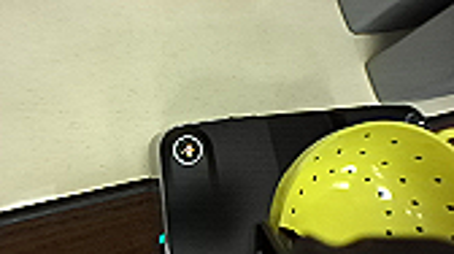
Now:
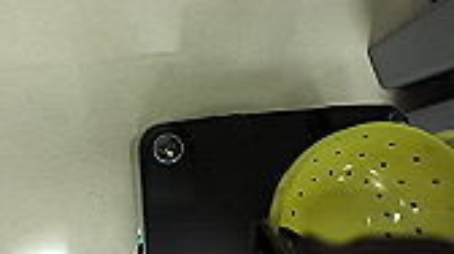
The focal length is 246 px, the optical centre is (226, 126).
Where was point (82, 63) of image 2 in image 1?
[102, 69]
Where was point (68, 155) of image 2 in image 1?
[91, 158]
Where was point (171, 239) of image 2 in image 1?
[192, 239]
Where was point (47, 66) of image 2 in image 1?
[69, 72]
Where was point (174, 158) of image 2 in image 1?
[193, 159]
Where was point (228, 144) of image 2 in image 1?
[246, 145]
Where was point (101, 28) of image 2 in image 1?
[119, 34]
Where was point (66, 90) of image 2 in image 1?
[87, 95]
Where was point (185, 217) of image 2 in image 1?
[205, 217]
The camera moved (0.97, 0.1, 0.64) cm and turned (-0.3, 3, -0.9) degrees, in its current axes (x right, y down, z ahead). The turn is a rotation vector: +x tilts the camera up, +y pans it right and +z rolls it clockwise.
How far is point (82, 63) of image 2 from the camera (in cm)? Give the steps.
In image 1: (102, 69)
Lens distortion: small
Without the rotation = (102, 69) rotated by (0.3, -3, 0.9) degrees = (86, 64)
Parallax in x = 86 − 82 = 4 px, too small to triangulate
Estimated depth ≈ 75.0 cm
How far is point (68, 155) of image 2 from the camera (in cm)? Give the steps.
In image 1: (91, 158)
Lens distortion: small
Without the rotation = (91, 158) rotated by (0.3, -3, 0.9) degrees = (73, 155)
Parallax in x = 73 − 68 = 5 px, too small to triangulate
Estimated depth ≈ 68.7 cm
